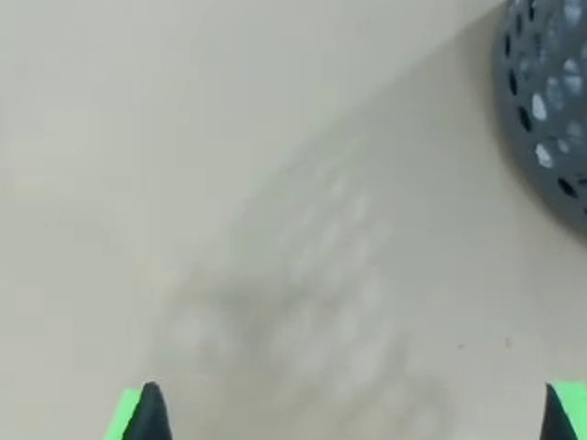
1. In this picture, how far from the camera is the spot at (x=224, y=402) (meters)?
0.319 m
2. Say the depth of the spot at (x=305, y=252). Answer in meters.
0.333 m
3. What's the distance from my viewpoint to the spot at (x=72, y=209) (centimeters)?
32.9 cm
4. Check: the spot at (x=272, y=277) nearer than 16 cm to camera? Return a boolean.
False
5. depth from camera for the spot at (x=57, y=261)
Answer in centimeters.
32.4 cm
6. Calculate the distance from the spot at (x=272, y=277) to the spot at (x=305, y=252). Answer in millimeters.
21 mm
